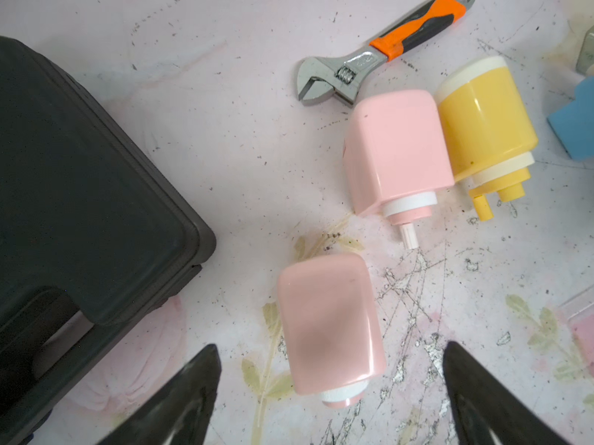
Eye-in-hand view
Q: Verify: width of the pink pencil sharpener located at (329, 328) > 10 centimeters? Return a boolean.
A: False
Q: What distance is the pink pencil sharpener located at (329, 328) from the camera at? Give it in cm.
A: 13.4 centimeters
